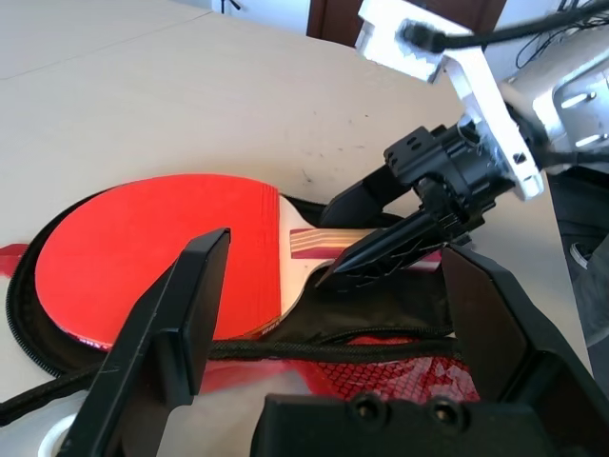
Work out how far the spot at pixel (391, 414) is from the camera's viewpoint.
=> 6.0 cm.
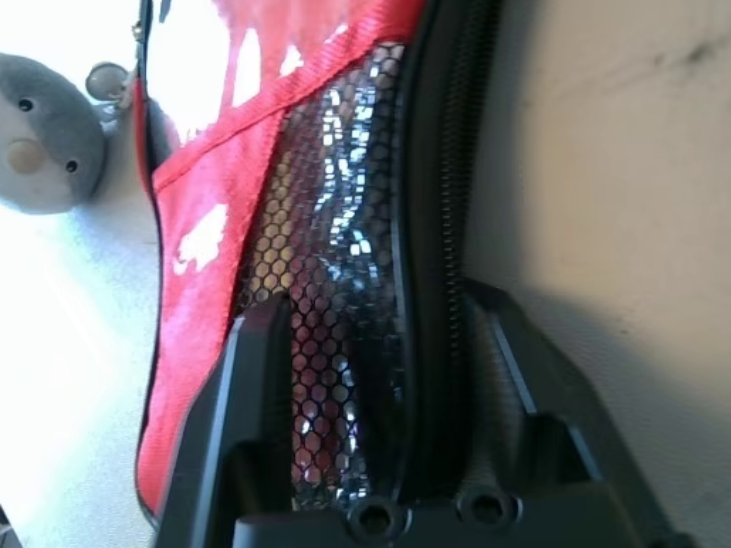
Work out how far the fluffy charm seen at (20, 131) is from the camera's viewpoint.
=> 22.4 cm.
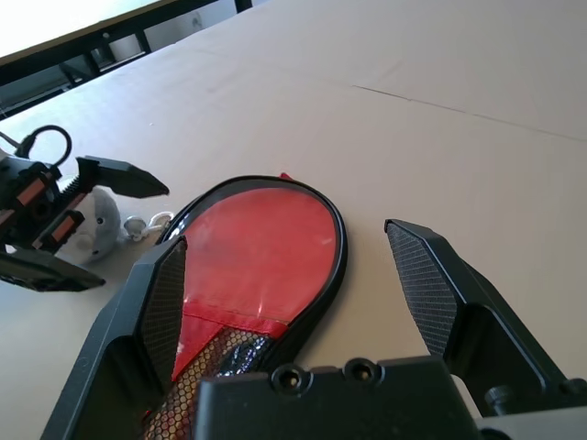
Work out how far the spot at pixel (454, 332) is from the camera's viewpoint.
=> 8.7 cm.
